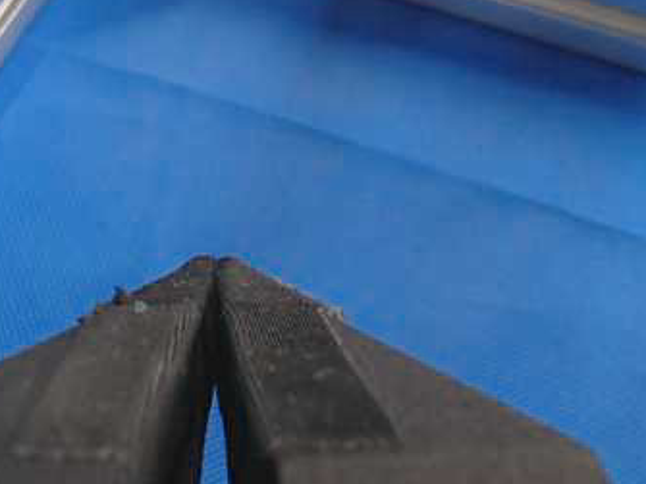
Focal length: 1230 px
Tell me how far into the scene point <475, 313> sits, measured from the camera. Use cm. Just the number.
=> 27
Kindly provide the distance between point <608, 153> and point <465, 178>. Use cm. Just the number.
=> 4
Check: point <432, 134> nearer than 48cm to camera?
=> Yes.
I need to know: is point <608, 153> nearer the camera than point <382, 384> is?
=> No.
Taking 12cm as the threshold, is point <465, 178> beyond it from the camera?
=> Yes.
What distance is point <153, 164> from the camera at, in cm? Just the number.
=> 28
